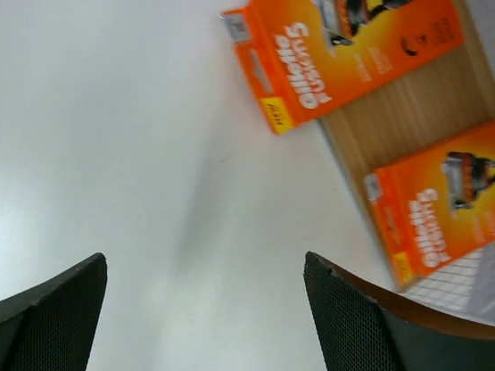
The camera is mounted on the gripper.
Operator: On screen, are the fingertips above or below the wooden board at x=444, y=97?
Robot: below
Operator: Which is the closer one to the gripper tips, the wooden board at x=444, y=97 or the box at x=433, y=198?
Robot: the box
